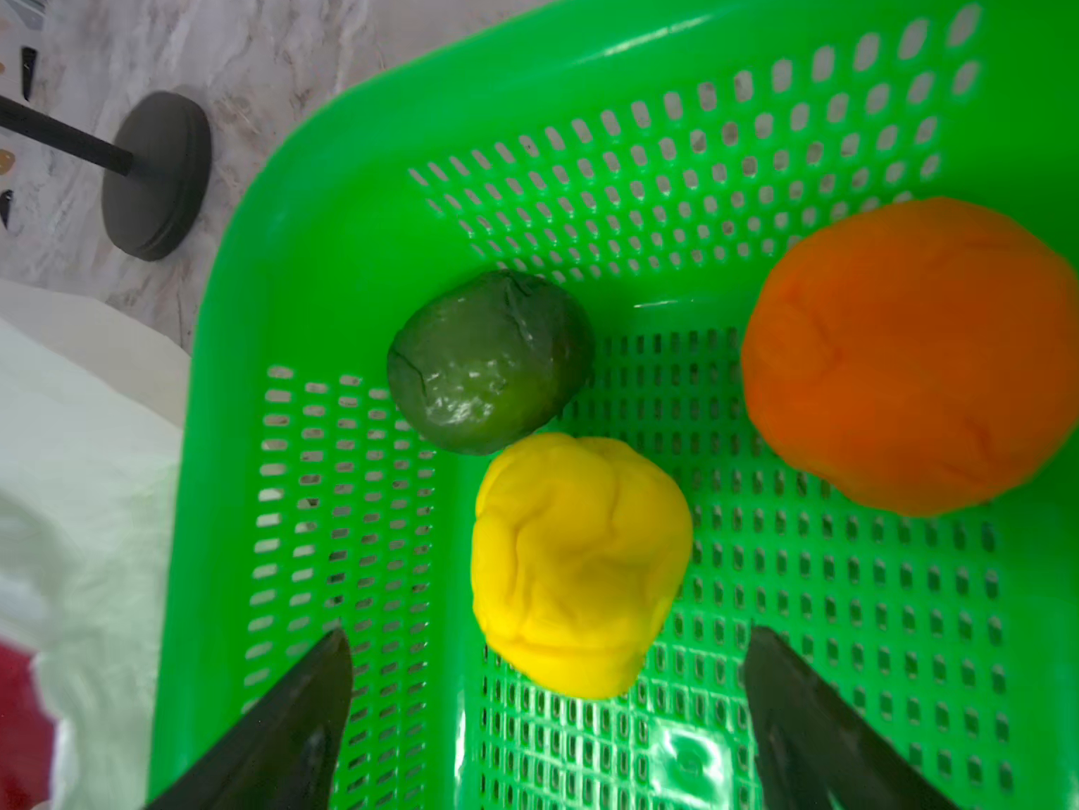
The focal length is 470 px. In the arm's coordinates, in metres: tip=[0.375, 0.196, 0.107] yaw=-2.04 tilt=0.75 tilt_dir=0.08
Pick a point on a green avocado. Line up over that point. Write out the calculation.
Green avocado: at (491, 353)
Spot straight below the gripper: (599, 618)
Error right in the picture ~ -0.038 m
Error up in the picture ~ 0.068 m
Picture right, in the arm's axes = (cos(yaw), sin(yaw)) = (cos(-2.04), sin(-2.04)) = (-0.452, -0.892)
Picture up, in the arm's axes = (-sin(yaw), cos(yaw)) = (0.892, -0.452)
Move = error right * picture right + error up * picture up = -0.038 * (-0.452, -0.892) + 0.068 * (0.892, -0.452) = (0.078, 0.003) m
Goal = tip + move = (0.375, 0.196) + (0.078, 0.003) = (0.453, 0.199) m
Distance to move = sqrt(0.078**2 + 0.003**2) = 0.078 m
Already lined up (within 0.02 m)? 0.078 >= 0.02, so no
